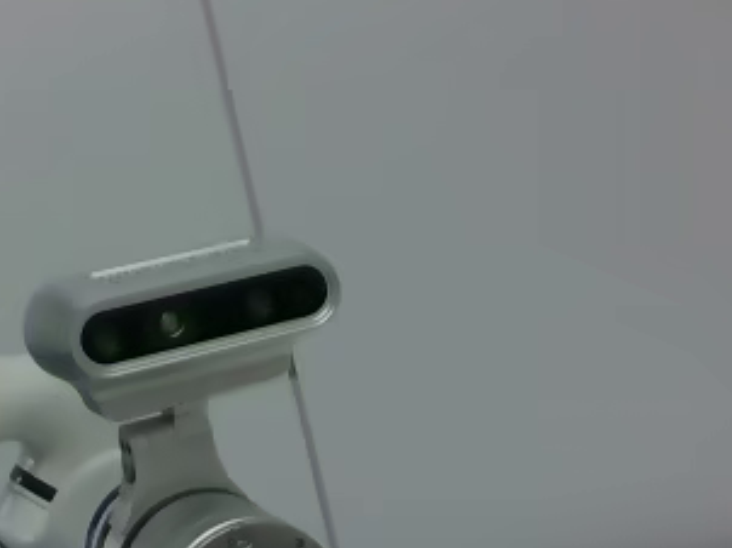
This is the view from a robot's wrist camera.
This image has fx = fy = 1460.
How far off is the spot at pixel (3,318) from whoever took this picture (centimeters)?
83.0 cm
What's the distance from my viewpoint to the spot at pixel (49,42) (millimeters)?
826 mm
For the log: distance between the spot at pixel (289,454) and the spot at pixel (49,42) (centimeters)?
27.6 cm
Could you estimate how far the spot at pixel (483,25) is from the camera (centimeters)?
87.2 cm
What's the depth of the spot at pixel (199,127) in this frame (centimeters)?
84.4 cm
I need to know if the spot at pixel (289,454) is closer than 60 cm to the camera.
No
